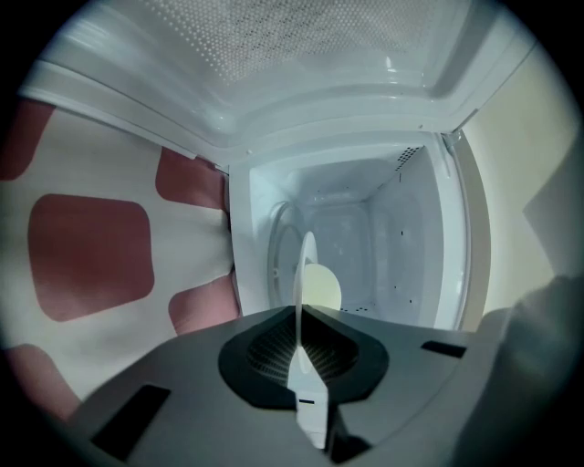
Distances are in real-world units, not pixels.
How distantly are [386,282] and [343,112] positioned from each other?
30.4 centimetres

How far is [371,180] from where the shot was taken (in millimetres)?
206

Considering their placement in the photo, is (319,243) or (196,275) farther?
(319,243)

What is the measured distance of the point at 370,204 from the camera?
0.989 feet

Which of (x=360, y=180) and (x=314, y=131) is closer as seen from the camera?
(x=314, y=131)

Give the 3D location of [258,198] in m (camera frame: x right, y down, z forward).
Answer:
(-0.038, -0.041, 0.142)

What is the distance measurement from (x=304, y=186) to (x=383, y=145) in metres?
0.158

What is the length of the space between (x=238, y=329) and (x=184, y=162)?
0.144 m

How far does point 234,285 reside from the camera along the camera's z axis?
154 millimetres

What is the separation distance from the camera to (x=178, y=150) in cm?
8.1

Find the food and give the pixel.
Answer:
(321, 287)

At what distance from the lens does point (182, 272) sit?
0.095 metres

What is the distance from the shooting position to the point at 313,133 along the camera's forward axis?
0.093 metres

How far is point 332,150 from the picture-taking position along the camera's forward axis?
106mm

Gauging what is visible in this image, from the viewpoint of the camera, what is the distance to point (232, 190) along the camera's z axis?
13.3 cm

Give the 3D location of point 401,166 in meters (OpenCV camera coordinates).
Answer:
(0.128, -0.084, 0.129)

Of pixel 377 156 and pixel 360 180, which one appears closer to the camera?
pixel 377 156

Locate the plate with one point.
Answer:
[301, 302]

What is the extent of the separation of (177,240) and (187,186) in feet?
0.166
